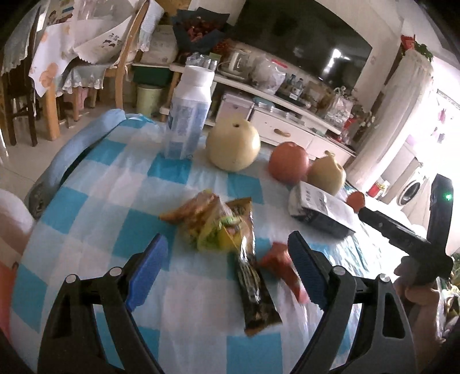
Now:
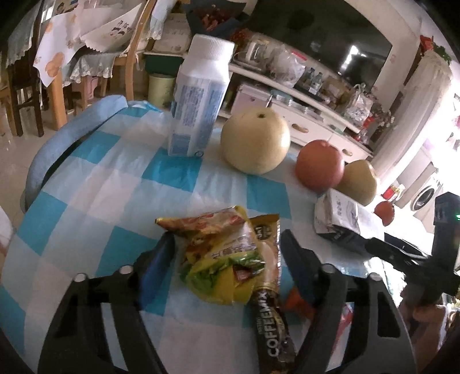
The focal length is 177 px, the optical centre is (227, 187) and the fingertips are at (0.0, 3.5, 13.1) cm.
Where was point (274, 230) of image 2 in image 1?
[248, 209]
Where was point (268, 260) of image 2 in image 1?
[244, 231]
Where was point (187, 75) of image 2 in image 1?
[181, 98]
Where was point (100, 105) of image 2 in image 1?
[105, 117]
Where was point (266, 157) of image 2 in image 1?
[241, 157]
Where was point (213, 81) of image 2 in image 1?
[199, 102]
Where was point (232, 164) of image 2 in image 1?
[215, 164]
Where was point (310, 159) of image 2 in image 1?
[279, 157]
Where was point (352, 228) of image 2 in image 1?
[320, 210]
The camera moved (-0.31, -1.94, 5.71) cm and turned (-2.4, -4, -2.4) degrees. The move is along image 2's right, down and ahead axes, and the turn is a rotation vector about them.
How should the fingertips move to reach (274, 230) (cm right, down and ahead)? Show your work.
Match in image 1: (248, 209)
Lens distortion: too large to triangulate
Estimated depth ≈ 14.6 cm
Right of the camera ≈ 4.1 cm
Down from the camera ≈ 3.7 cm
Offset = (right, down, depth) − fingertips = (4.1, 3.7, 14.6) − (0.0, 3.5, 13.1) = (4.1, 0.2, 1.5) cm
Is that point where the fingertips would close? maybe
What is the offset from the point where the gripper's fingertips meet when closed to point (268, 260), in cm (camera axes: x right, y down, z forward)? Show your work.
Match in image 1: (244, 231)
Lens distortion: too large to triangulate
Estimated depth ≈ 12.8 cm
Right of the camera ≈ 3.3 cm
Down from the camera ≈ 5.7 cm
Offset = (right, down, depth) − fingertips = (3.3, 5.7, 12.8) − (0.0, 3.5, 13.1) = (3.3, 2.2, -0.3) cm
Is that point where the fingertips would close? no
